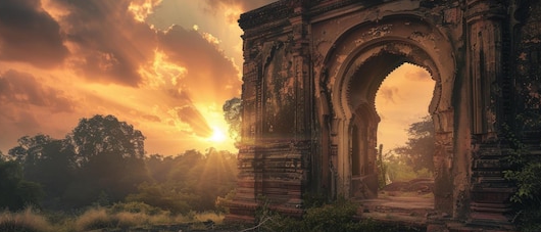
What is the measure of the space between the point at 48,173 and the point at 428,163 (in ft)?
119

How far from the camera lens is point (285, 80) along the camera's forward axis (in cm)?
973

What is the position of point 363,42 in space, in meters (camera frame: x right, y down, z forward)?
(2.01, -1.59, 8.56)

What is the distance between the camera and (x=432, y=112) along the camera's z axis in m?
7.43

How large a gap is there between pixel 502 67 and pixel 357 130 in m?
3.72

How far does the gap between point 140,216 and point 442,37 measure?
381 inches

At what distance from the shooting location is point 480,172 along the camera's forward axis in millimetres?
6577

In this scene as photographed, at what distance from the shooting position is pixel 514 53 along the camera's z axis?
21.9 feet

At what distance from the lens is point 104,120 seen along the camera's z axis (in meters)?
41.8

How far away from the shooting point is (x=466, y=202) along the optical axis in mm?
6826

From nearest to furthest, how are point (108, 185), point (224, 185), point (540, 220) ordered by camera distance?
point (540, 220), point (224, 185), point (108, 185)

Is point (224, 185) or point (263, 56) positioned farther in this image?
point (224, 185)

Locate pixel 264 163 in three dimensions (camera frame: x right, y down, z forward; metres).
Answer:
(-0.14, 1.15, 9.74)

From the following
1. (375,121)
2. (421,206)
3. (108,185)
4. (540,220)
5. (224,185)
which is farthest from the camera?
(108,185)

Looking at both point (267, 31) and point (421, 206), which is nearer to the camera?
point (421, 206)

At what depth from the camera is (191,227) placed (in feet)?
30.9

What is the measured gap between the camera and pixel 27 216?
999 centimetres

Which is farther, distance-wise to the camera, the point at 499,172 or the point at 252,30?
the point at 252,30

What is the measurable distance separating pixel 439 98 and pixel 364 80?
225 centimetres

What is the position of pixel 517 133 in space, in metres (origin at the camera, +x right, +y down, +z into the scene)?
(4.02, 0.28, 6.53)

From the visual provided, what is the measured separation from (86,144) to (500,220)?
4213 centimetres

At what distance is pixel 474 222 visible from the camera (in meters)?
6.33

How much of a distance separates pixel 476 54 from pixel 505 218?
2.70m
